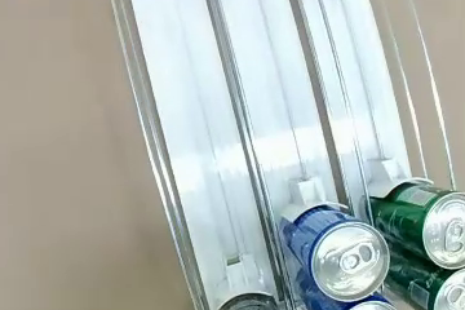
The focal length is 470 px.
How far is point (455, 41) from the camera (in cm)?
41.3
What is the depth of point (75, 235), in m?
0.415
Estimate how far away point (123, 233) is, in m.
0.418
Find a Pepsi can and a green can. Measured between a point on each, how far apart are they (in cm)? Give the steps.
Pepsi can: at (342, 251), depth: about 28.5 cm
Green can: at (437, 224), depth: about 28.7 cm
Offset across the image: about 6.7 cm
Depth offset = 28.7 - 28.5 = 0.2 cm
Total distance = sqrt(offset across the image^2 + depth offset^2) = sqrt(6.7^2 + 0.2^2) = 6.7 cm
